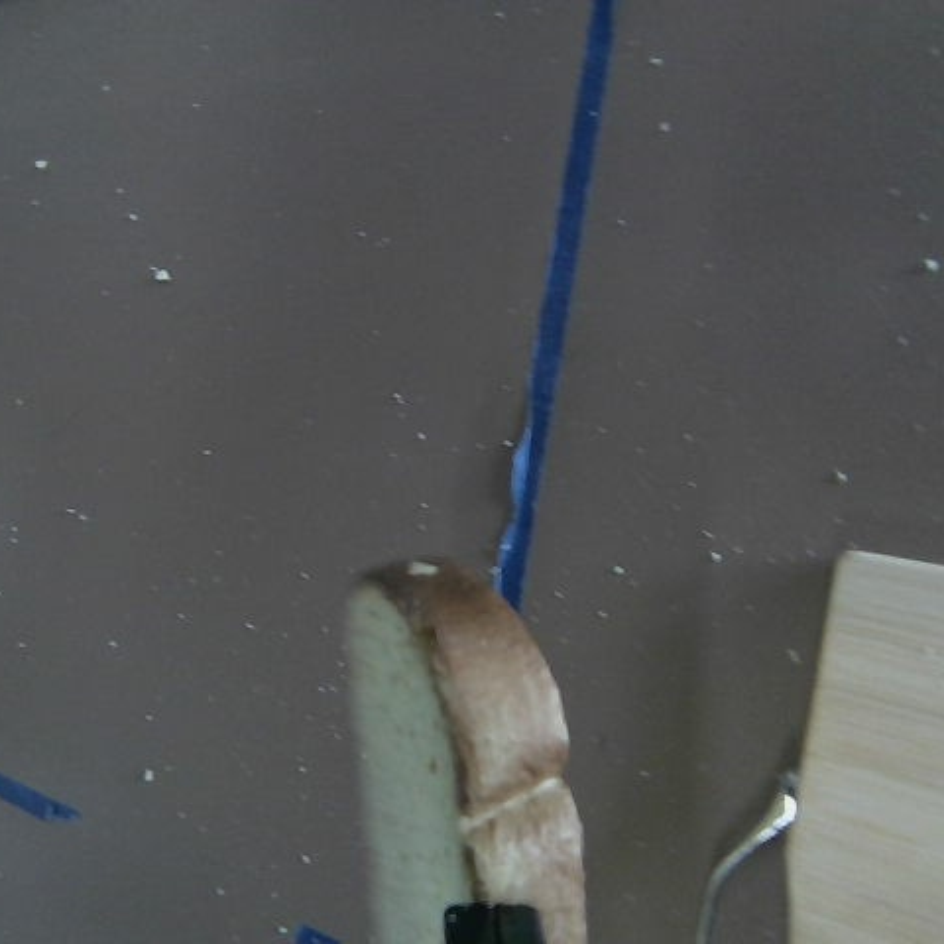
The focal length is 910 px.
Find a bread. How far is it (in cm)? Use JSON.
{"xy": [472, 821], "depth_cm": 14.5}
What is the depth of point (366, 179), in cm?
35.1
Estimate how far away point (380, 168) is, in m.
0.349
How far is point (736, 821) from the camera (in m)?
0.253
